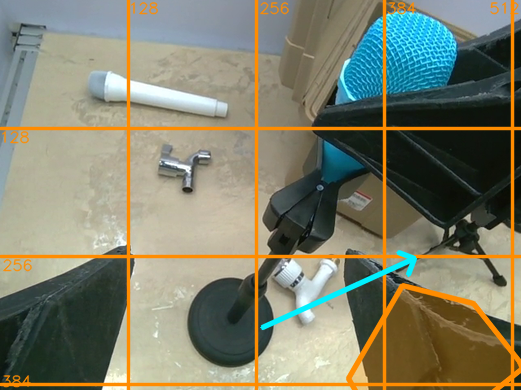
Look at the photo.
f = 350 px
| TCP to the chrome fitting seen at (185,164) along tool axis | 31.5 cm |
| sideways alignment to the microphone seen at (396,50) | 6.5 cm right |
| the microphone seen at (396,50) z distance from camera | 14.4 cm |
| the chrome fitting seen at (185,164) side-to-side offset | 10.3 cm left |
